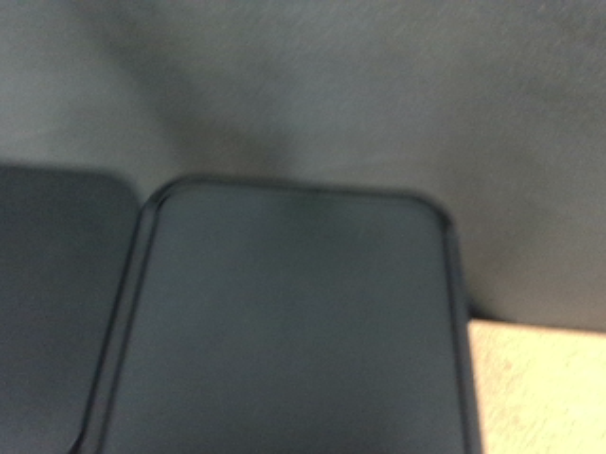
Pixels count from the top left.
Input: What distance is point (370,139) from the camera at?
Output: ~35.7 centimetres
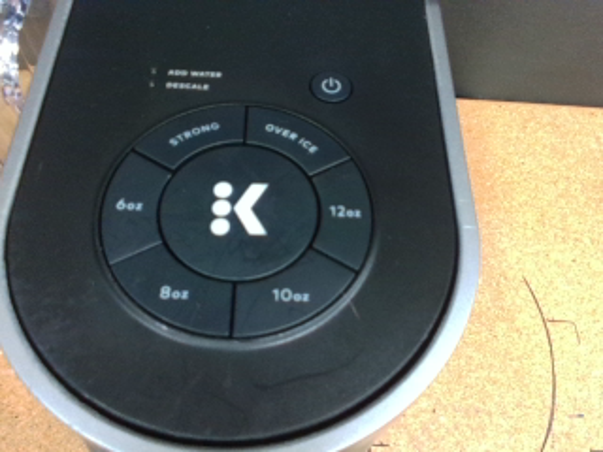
Input: What distance is point (519,63) from the camera at?
Output: ~53.0 centimetres
